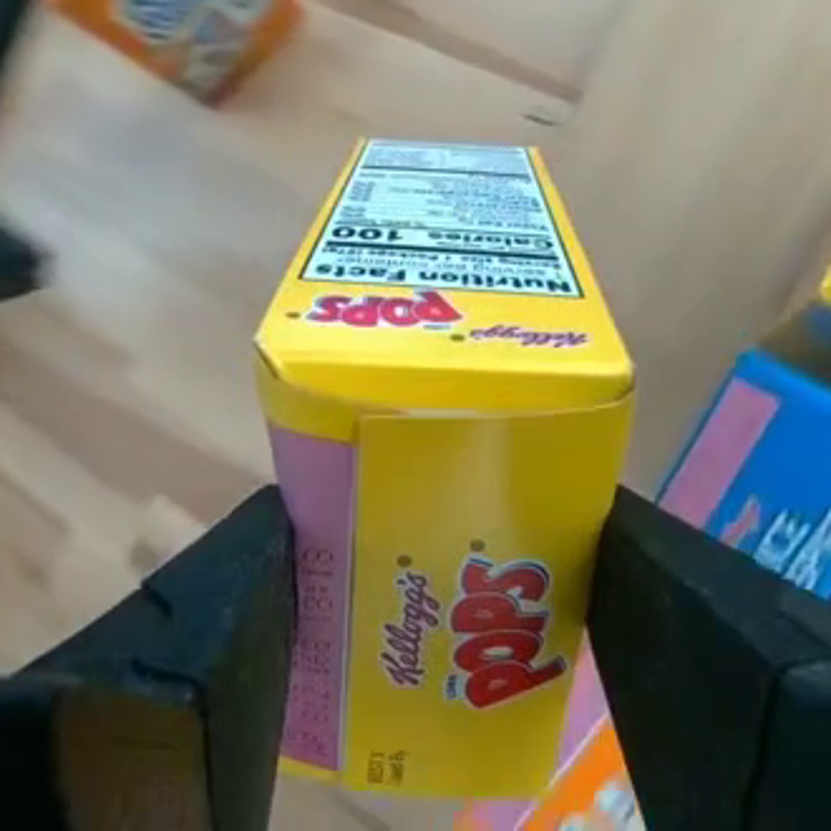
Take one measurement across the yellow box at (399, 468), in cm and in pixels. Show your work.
Physical size ≈ 3.8 cm
Edge pixels: (278, 468), (618, 468)
Apparent size = 618 - 278 = 340 px
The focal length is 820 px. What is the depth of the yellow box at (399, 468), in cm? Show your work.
Depth = focal length × physical size / apparent size = 820 × 3.8 / 340 = 9.2 cm
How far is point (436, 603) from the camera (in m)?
0.097
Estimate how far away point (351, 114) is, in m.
0.404
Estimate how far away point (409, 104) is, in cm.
39.3
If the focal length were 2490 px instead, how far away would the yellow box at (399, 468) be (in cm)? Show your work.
Depth = focal length × physical size / apparent size = 2490 × 3.8 / 340 = 27.8 cm
